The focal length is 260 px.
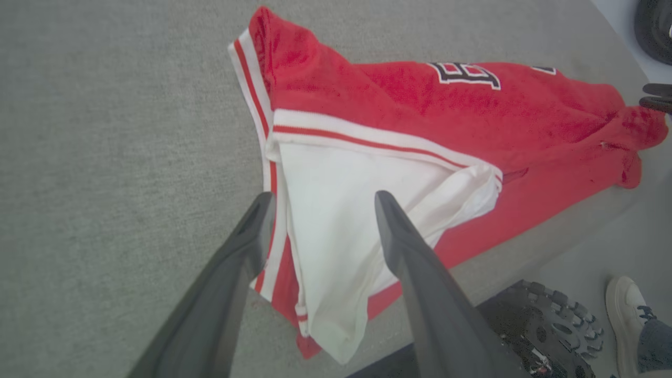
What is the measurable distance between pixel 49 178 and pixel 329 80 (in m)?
0.165

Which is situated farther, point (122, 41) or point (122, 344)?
point (122, 41)

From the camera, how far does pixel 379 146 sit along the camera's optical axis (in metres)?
0.178

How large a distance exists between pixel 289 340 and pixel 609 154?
371 millimetres

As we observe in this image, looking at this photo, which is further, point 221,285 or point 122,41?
point 122,41

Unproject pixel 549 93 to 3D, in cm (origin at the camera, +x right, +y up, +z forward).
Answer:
(21.8, 8.8, 25.5)

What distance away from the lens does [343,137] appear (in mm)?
167

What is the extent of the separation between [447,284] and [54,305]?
175mm

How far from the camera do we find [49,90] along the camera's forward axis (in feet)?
0.464

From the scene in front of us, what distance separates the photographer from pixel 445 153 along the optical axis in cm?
19.6

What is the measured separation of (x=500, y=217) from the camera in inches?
8.19

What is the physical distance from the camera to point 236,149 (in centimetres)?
16.1

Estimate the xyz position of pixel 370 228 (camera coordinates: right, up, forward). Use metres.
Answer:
(0.023, -0.031, 0.165)

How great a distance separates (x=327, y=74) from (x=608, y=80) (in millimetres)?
411

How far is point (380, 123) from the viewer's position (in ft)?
0.598

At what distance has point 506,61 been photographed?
263 millimetres

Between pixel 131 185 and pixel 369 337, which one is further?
pixel 369 337

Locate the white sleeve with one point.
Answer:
(336, 210)
